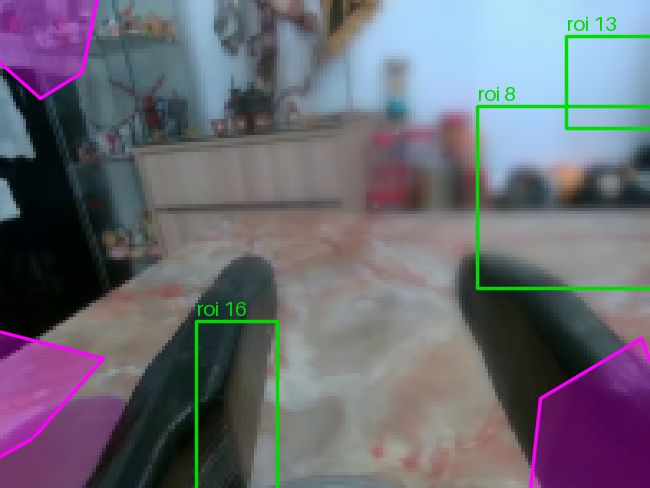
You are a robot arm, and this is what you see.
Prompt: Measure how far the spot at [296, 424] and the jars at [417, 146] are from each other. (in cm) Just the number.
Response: 114.4

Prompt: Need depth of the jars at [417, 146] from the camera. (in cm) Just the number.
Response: 131.8

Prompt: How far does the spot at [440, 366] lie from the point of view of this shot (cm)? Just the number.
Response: 36.4

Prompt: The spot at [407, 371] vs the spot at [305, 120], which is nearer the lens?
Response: spot at [407, 371]

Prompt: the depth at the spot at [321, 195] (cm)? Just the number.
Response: 100.4

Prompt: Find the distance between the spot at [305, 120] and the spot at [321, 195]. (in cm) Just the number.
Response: 33.1

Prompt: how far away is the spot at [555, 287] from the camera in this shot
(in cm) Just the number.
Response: 7.5

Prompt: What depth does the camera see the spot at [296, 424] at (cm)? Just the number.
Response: 31.8

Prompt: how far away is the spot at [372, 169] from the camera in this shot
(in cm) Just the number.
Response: 122.5

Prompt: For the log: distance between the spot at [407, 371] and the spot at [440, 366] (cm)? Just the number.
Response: 3.0

